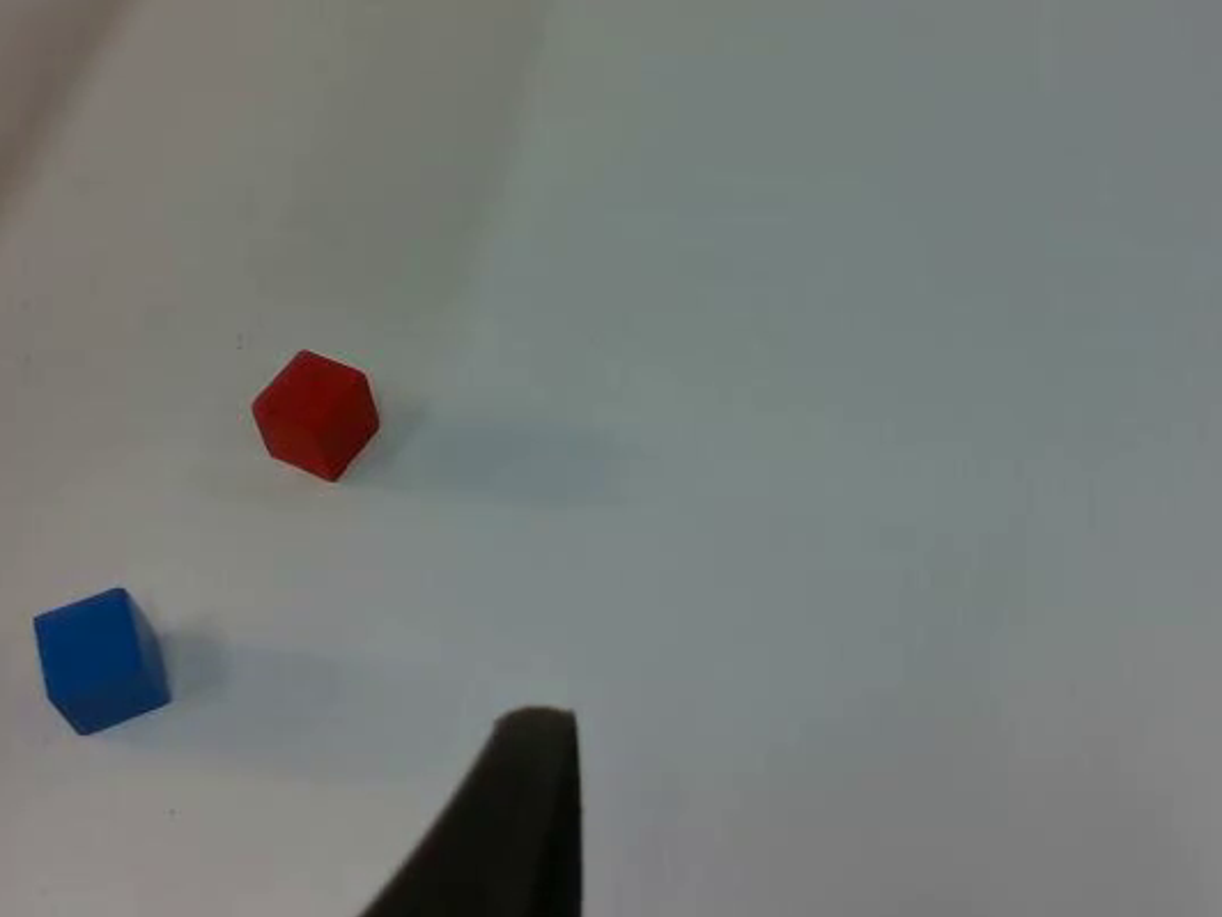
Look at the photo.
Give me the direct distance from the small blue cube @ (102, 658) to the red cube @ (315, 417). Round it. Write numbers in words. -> Four inches.
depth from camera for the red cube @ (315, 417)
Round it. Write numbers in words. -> Nineteen inches.
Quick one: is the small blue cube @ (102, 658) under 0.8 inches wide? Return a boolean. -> False
